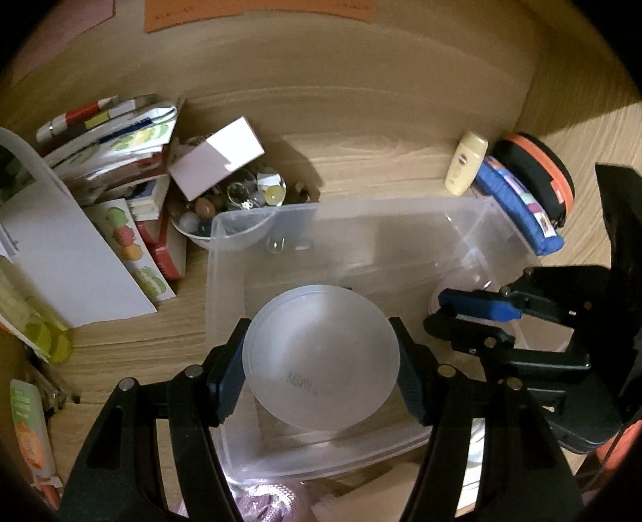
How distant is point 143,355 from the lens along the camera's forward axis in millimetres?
158

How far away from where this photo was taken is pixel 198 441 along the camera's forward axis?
0.044 m

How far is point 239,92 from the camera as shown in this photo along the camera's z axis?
0.181m

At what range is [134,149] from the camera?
10.3 centimetres

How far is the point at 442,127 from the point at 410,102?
72mm

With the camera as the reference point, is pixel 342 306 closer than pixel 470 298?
Yes

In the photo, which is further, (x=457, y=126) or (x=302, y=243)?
(x=457, y=126)

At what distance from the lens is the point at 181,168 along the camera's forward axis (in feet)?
0.508

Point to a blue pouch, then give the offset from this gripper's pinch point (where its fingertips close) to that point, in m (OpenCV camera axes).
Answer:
(518, 205), offset (0.259, -0.106, 0.111)

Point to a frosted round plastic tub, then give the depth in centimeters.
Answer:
(321,361), 8.8 centimeters

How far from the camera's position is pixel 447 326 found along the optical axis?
0.132m

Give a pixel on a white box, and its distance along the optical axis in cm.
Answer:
[219,159], 16.0 cm

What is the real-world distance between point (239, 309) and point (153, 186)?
10.8 cm

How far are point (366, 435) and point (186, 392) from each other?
13.8 cm

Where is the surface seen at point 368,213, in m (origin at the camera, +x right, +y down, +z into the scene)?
(0.036, -0.035, 0.183)

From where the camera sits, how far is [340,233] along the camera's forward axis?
0.196 meters

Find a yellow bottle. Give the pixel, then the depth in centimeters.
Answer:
[466, 163], 28.2 centimeters

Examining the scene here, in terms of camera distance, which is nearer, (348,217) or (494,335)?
(494,335)

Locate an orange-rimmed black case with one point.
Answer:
(538, 173)

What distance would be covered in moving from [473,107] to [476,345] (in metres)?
0.326

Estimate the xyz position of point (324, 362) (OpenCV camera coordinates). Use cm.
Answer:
(0.1, 3.9, 8.8)

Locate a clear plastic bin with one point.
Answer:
(264, 213)

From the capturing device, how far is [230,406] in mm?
73
